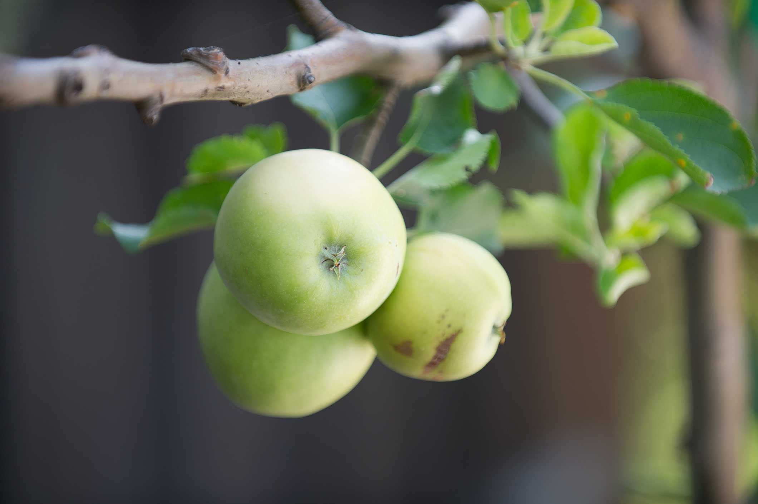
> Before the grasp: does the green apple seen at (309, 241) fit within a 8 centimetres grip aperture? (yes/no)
yes
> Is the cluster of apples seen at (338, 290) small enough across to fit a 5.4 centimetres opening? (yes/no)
no
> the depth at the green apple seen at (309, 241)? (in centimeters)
23.6
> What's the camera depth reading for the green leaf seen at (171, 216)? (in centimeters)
31.3
